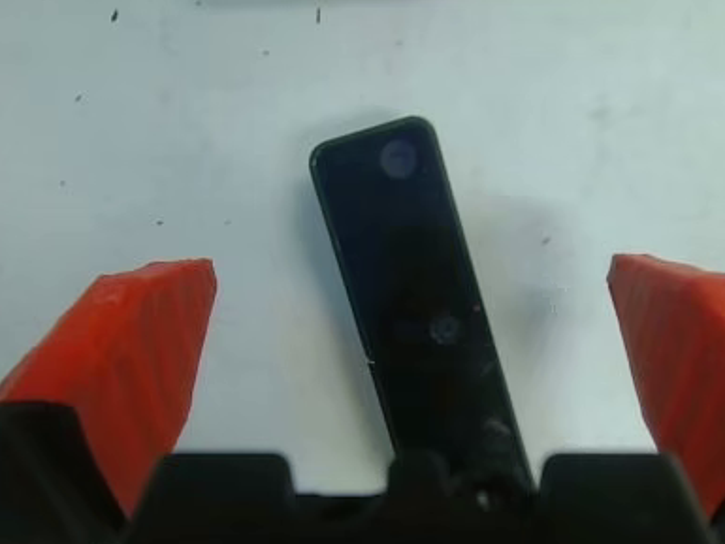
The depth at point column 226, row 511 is 5.4 centimeters.
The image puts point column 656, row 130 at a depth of 12.8 centimeters.
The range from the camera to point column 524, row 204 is 13.0 centimeters.
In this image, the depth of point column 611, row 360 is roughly 12.9 centimeters.
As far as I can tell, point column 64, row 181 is 13.9 centimeters from the camera.
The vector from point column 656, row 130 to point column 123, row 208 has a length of 12.5 centimeters.
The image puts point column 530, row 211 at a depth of 13.0 centimeters.
